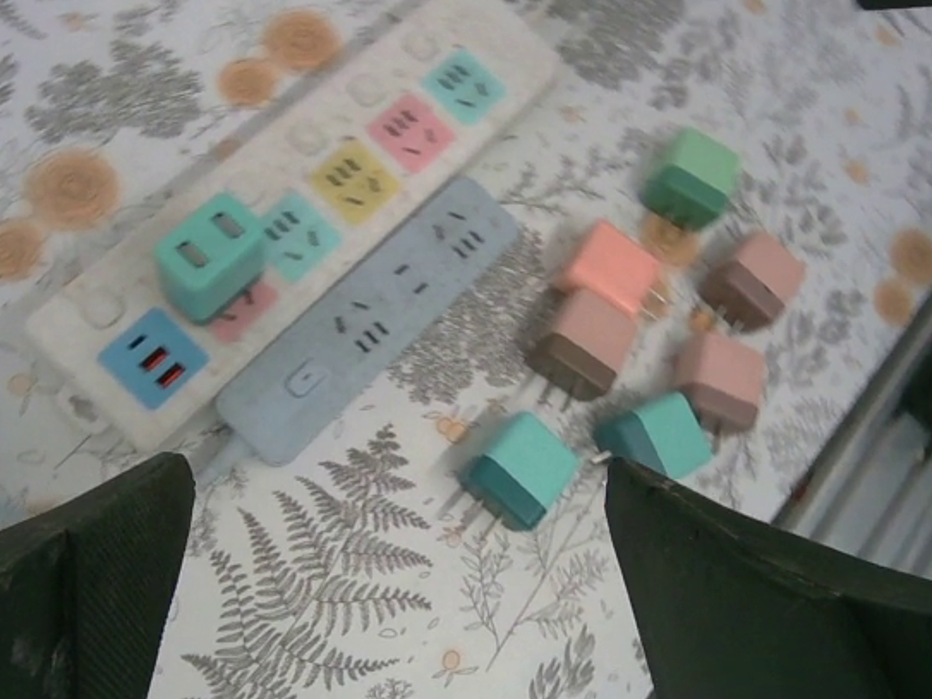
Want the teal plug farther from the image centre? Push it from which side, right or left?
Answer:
right
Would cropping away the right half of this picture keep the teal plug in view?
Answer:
yes
